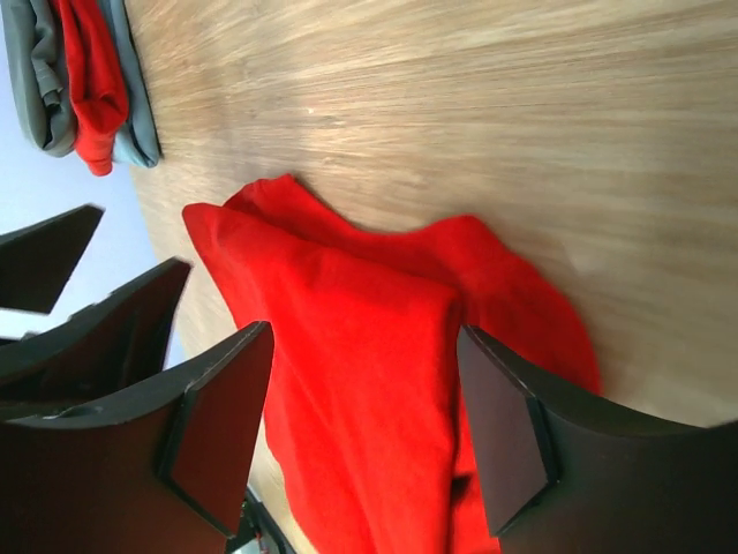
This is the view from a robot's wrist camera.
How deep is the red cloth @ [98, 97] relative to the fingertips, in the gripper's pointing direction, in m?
Approximately 0.300 meters.

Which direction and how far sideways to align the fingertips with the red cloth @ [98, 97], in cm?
24.4 centimeters left, roughly.

